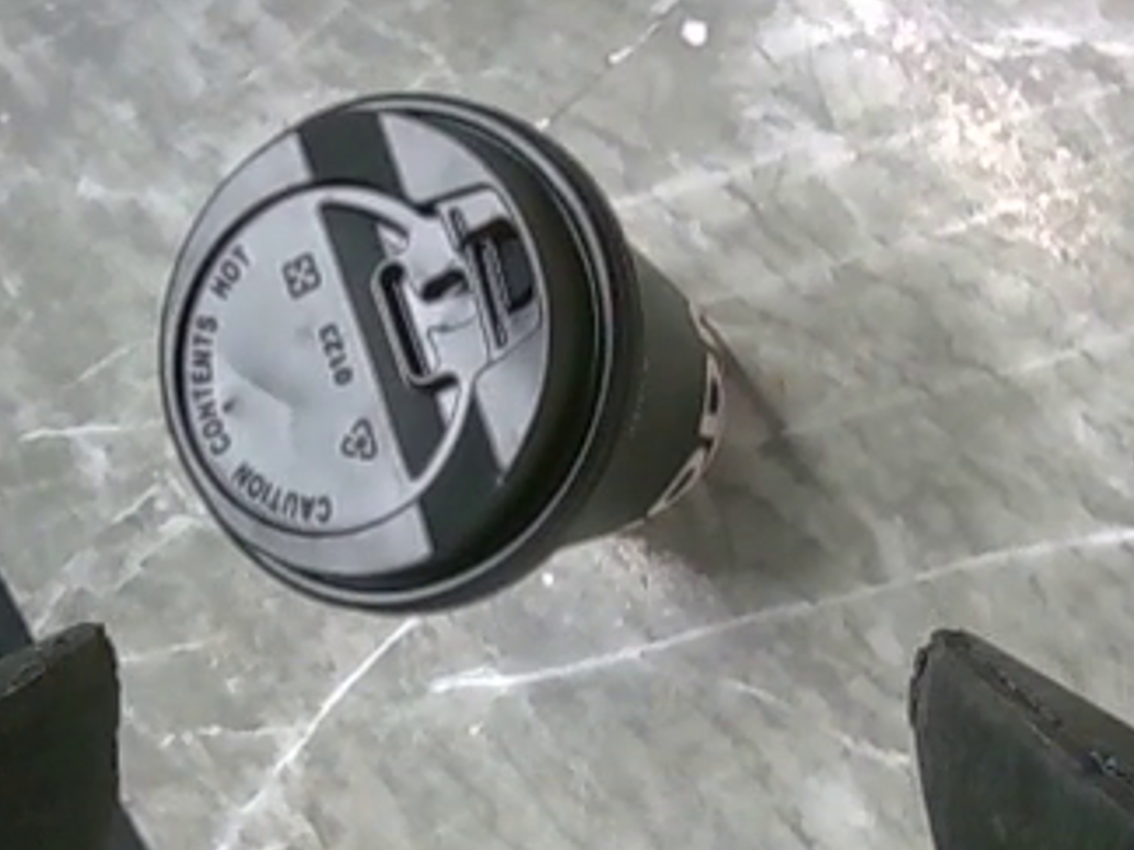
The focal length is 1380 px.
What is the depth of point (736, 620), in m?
0.324
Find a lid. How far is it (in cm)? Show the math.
Position in the image: (386, 320)
Edges: (383, 103), (383, 589)
Size in pixels = 589 - 103 = 486 px
Physical size: about 8.0 cm
Depth = focal length * physical size / size in pixels = 1380 * 8.0 / 486 = 22.7 cm
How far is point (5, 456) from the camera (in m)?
0.413
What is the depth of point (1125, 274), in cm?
29.2
